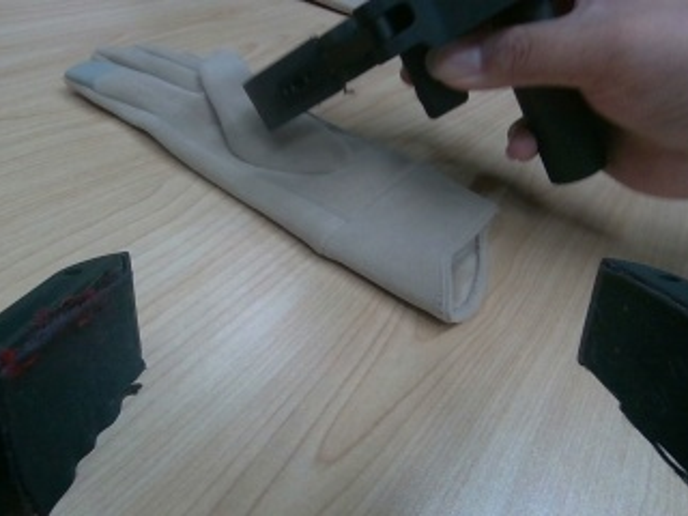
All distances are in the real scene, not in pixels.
Point 461,443 from point 521,463, distance?

1.9 centimetres.

Point 82,33 from point 611,345, distance?

35.6 centimetres.

Point 519,469 from point 609,362, distance?

7.4 centimetres.

Note to self: check how much farther point 82,33 is from the camera than point 521,463.

16.0 centimetres.

